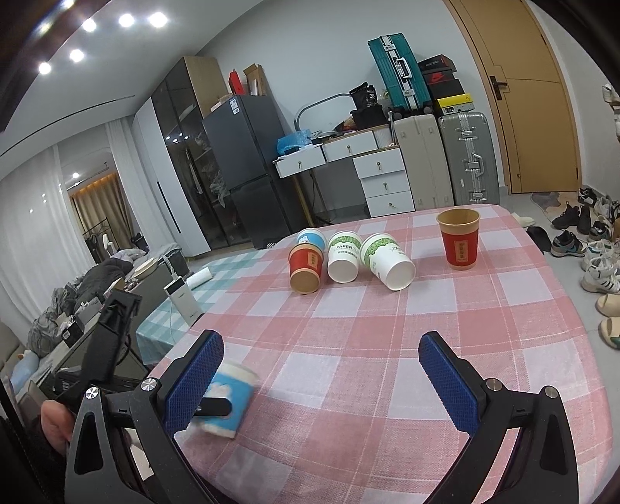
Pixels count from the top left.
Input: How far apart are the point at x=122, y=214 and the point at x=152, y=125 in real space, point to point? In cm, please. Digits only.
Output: 236.4
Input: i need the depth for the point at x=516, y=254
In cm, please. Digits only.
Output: 31.5
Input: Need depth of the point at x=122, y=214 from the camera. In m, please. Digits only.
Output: 3.432
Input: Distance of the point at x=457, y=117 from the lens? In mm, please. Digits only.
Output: 1126
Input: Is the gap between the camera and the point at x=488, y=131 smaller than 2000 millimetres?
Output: Yes.
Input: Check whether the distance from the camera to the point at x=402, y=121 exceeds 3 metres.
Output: No.
